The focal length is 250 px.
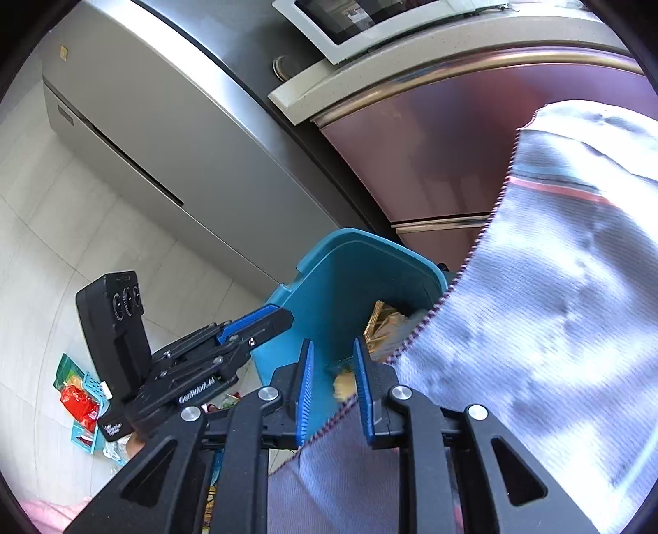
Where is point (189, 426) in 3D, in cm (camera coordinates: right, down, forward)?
(-4.4, 4.5, 6.1)

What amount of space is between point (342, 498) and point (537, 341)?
0.11 m

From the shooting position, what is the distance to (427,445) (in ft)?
0.18

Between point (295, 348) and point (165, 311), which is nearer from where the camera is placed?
point (295, 348)

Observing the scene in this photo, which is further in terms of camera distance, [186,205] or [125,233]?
[125,233]

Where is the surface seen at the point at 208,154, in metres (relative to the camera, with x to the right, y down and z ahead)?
(-0.263, -0.280, 0.446)

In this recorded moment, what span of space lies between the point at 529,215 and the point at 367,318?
304mm

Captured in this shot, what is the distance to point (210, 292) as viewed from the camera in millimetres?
1217

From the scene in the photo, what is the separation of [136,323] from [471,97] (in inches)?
18.70

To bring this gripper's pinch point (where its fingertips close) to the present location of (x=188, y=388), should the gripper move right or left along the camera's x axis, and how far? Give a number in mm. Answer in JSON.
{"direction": "left", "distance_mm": 81}

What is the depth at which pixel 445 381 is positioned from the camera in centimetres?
9.6

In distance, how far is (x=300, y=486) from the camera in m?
0.10

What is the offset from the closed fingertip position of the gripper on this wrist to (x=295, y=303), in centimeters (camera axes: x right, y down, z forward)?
(-4.5, -1.1, 19.1)

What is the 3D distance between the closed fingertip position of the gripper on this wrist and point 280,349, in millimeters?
182

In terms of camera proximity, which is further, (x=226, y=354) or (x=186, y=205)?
(x=186, y=205)

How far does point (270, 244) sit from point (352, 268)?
46.3cm

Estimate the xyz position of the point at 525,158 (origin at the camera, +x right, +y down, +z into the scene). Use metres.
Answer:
(0.122, -0.078, 0.107)

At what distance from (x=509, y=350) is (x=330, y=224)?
1.607 feet

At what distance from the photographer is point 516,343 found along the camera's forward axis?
8.2 cm

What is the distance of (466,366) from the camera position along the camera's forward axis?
0.09m

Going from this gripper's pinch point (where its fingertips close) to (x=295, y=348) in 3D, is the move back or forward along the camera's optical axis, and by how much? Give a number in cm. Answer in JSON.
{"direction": "forward", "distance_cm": 18.8}

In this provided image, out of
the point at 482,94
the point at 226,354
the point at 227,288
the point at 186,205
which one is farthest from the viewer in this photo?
the point at 227,288

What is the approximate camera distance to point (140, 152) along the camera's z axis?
1.611 ft

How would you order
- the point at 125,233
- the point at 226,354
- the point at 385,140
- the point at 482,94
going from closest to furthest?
the point at 226,354
the point at 482,94
the point at 385,140
the point at 125,233

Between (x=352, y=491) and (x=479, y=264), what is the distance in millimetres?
127

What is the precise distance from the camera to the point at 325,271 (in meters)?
0.32

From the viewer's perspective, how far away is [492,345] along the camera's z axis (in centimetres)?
9.0
